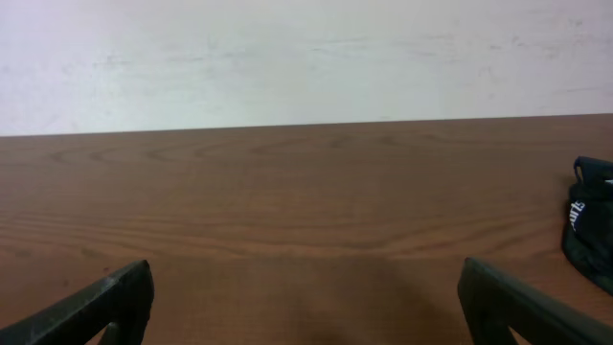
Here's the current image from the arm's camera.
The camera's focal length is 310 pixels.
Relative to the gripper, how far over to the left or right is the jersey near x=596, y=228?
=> Right: 272mm
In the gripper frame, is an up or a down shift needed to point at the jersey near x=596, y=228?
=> Down
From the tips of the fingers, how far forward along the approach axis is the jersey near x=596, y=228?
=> 170mm
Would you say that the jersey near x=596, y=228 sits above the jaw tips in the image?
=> Yes
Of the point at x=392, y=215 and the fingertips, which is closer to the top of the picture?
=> The point at x=392, y=215
